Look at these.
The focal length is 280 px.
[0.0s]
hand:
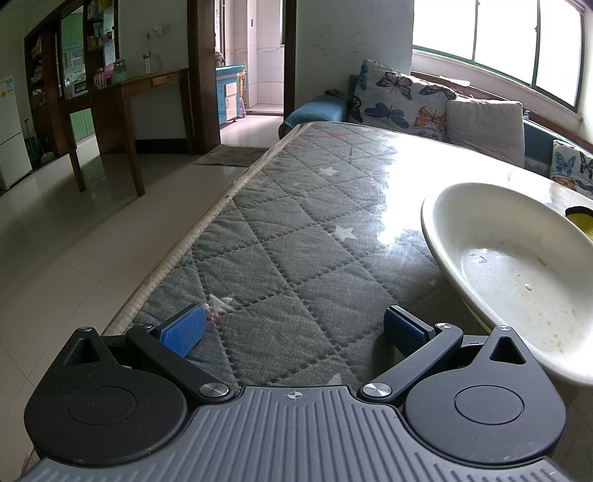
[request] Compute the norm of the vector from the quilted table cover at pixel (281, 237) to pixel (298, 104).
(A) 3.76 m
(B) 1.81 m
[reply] (B)
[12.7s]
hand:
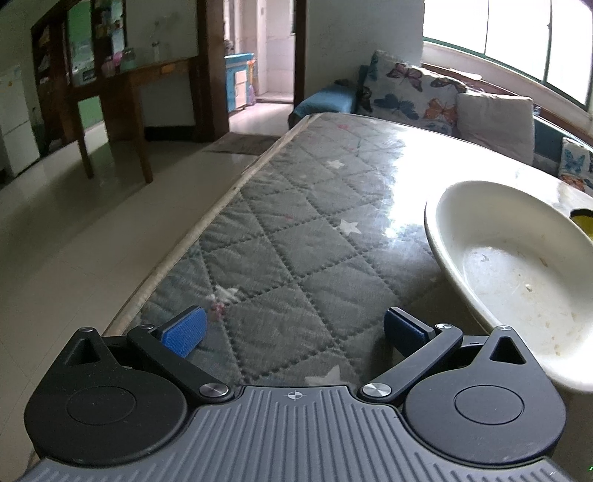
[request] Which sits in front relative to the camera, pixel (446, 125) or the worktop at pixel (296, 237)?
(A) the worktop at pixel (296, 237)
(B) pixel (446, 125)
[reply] (A)
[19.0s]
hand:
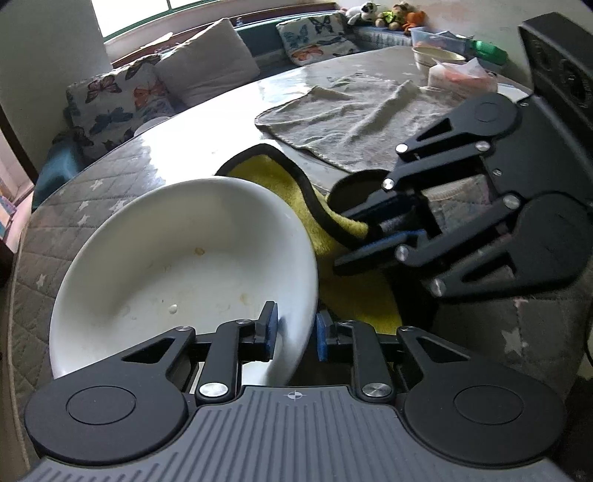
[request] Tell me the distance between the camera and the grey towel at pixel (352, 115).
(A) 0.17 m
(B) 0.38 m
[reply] (B)
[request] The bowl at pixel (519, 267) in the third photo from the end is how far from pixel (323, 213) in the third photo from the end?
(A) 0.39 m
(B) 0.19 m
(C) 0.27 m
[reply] (B)
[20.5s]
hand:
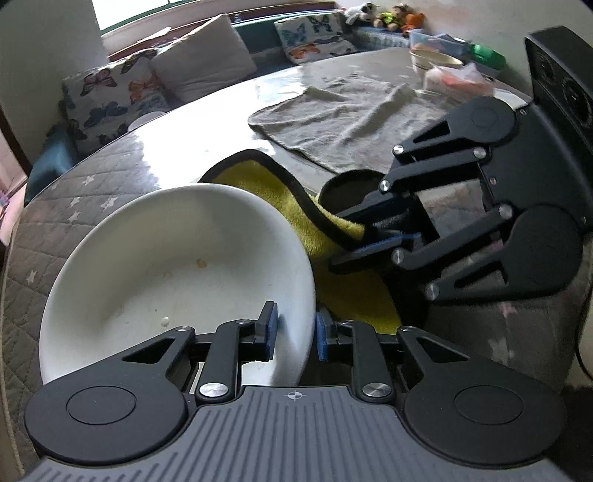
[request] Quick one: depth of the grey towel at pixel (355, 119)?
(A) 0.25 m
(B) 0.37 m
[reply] (B)
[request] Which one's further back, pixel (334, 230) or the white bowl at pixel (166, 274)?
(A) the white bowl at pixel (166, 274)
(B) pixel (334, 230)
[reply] (A)
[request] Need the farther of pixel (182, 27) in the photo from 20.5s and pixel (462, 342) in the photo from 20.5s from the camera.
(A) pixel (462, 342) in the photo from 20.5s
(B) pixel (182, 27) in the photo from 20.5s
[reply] (B)
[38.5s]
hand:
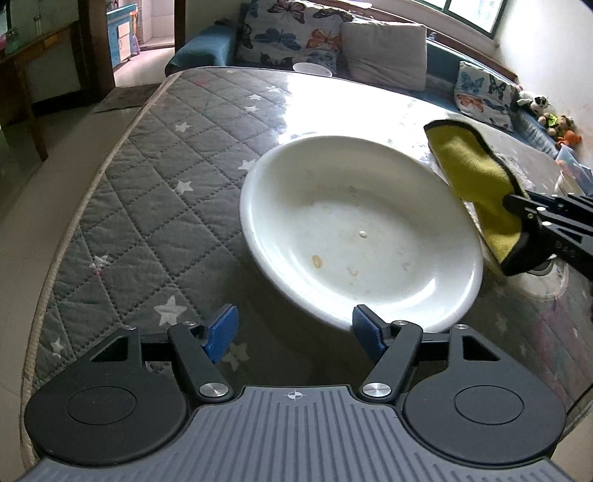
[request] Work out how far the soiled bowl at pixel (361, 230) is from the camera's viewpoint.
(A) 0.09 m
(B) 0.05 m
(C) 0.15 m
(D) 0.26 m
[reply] (D)
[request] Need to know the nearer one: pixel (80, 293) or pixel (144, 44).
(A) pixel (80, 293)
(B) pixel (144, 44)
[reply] (A)
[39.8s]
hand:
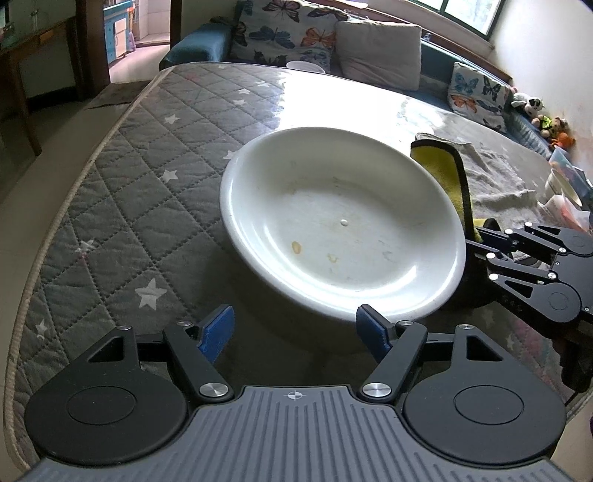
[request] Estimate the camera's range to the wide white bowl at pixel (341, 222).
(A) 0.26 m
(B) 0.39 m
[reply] (A)
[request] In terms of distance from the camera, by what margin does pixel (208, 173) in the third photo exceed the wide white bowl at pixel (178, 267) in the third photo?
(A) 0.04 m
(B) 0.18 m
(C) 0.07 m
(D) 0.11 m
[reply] (D)
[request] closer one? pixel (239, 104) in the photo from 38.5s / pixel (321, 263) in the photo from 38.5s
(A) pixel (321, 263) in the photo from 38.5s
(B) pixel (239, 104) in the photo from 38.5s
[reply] (A)
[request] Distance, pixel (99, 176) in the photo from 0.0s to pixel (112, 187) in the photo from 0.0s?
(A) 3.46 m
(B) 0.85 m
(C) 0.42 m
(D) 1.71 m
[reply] (C)
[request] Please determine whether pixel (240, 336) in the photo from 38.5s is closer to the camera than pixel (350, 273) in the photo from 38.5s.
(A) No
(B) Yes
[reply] (B)
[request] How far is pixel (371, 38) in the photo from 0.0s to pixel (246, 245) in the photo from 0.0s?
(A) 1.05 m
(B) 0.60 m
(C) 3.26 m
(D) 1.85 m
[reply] (D)
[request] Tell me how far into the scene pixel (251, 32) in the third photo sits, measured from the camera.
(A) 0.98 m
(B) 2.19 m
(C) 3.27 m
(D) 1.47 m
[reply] (D)
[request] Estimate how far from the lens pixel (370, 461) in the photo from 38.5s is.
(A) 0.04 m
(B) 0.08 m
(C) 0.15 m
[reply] (A)
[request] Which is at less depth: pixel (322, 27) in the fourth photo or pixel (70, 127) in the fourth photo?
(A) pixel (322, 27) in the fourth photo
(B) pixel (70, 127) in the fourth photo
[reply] (B)
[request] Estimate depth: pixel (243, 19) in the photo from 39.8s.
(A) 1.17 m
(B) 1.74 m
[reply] (A)
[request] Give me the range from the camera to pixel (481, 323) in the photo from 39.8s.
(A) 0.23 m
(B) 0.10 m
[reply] (A)
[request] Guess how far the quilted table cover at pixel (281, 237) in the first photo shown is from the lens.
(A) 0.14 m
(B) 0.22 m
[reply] (B)
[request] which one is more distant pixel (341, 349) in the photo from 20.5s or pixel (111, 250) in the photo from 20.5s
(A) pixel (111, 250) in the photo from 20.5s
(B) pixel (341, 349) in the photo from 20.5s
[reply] (A)
